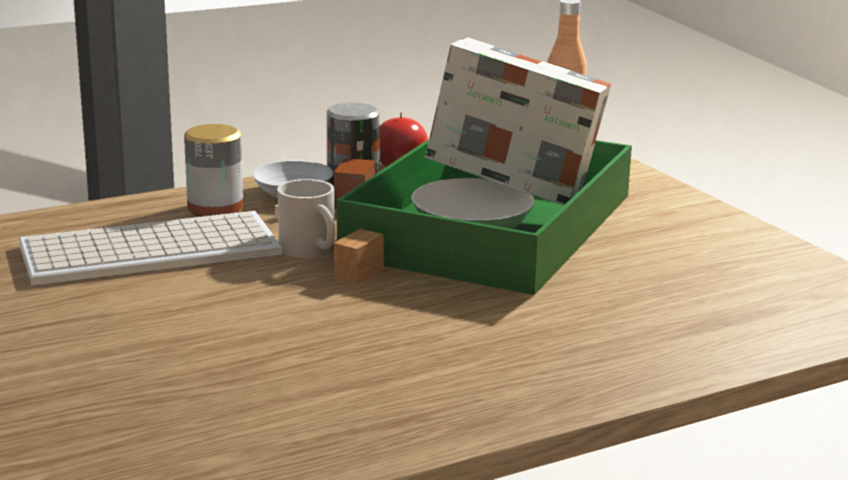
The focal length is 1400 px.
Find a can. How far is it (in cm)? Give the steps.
Position in the image: (213, 170)
Endpoints: (211, 124), (215, 214)
Size in the image = sqrt((215 - 211)^2 + (214 - 124)^2) = 90 px
Actual size: about 11.9 cm
Depth = focal length * actual size / size in the image = 1400 * 11.9 / 90 = 185.1 cm
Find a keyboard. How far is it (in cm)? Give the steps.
Position in the image: (146, 247)
Endpoints: (25, 261), (269, 231)
Size in the image = sqrt((269 - 25)^2 + (261 - 231)^2) = 246 px
Actual size: about 29.7 cm
Depth = focal length * actual size / size in the image = 1400 * 29.7 / 246 = 169.0 cm
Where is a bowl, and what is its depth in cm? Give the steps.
Position in the image: (474, 201)
Endpoints: (416, 189), (530, 209)
Size in the image = sqrt((530 - 416)^2 + (209 - 189)^2) = 116 px
Actual size: about 15.2 cm
Depth = focal length * actual size / size in the image = 1400 * 15.2 / 116 = 183.4 cm
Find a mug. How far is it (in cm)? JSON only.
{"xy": [306, 218], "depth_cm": 170.5}
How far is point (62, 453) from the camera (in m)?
1.280
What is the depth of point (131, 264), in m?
1.662
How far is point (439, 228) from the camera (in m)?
1.654
